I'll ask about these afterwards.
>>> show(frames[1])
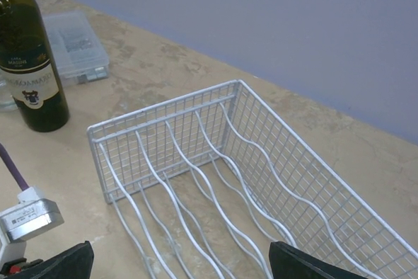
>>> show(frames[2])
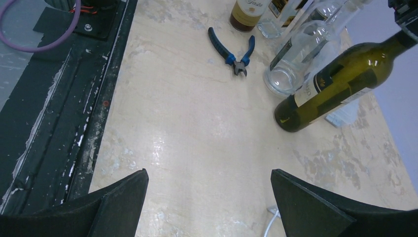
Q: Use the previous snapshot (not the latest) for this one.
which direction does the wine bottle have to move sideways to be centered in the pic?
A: Right
